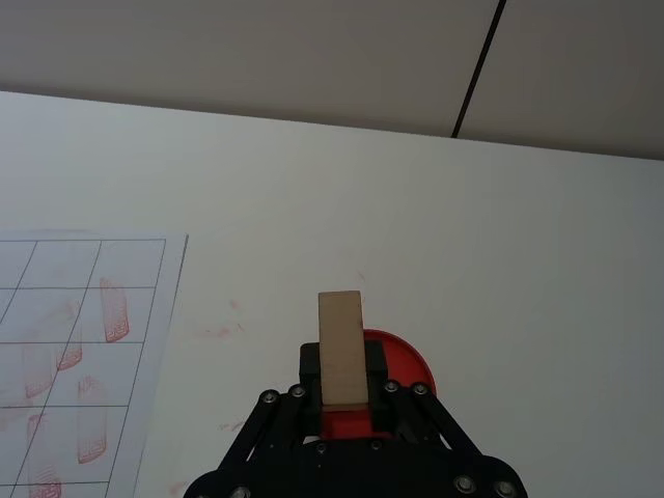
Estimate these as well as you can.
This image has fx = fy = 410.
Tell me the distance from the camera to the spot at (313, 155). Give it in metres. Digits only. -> 0.297
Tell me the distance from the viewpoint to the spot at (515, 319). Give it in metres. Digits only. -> 0.241
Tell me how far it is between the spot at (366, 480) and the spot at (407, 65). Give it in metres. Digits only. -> 0.263
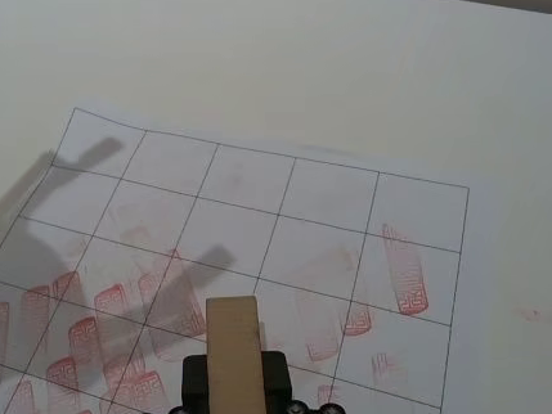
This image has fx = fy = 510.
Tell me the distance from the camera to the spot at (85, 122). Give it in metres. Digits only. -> 0.263
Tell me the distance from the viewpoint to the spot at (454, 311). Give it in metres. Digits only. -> 0.213
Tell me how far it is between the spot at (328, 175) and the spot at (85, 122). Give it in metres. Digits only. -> 0.130
